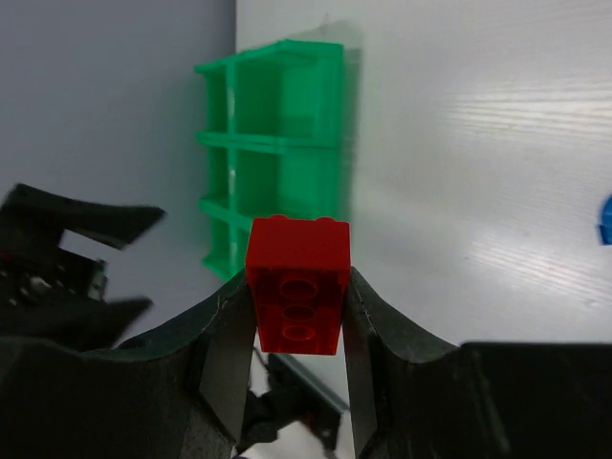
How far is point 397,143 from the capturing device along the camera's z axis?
0.424 m

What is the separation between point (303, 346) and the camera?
0.157 m

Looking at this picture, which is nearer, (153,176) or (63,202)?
(63,202)

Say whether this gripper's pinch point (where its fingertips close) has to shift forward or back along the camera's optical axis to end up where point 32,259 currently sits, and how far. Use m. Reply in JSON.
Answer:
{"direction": "forward", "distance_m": 0.143}

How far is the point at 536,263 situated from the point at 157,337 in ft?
1.096

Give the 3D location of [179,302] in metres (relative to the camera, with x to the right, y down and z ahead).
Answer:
(-0.282, 0.158, 0.788)

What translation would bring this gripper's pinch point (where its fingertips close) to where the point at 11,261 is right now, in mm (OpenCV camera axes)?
(-224, 7, 134)

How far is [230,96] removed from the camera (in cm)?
54.7

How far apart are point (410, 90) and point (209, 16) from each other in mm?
468

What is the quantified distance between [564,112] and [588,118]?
0.017 metres

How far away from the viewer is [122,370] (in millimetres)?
44

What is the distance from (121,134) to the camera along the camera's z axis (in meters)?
0.641

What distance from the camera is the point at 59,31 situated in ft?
1.825

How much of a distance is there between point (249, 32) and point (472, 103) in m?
0.439

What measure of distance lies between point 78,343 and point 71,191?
44.7cm

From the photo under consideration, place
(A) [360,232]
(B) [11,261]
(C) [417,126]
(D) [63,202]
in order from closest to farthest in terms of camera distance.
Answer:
(B) [11,261] → (D) [63,202] → (C) [417,126] → (A) [360,232]

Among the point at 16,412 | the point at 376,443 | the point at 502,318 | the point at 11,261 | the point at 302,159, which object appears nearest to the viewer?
the point at 16,412

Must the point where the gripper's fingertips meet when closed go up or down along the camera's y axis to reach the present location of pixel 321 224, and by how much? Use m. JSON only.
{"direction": "up", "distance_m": 0.020}

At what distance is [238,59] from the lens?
20.43 inches

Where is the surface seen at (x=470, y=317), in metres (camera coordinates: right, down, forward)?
(0.160, 0.092, 0.380)

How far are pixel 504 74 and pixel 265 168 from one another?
370mm

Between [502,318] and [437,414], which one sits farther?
[502,318]

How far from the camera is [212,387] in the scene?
8.1 cm

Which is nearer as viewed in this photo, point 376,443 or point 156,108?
point 376,443

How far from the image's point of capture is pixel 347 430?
0.557 metres

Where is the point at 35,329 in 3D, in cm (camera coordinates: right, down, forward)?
(-18.4, 6.8, 24.7)

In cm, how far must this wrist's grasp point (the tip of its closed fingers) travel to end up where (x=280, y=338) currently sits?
2.8
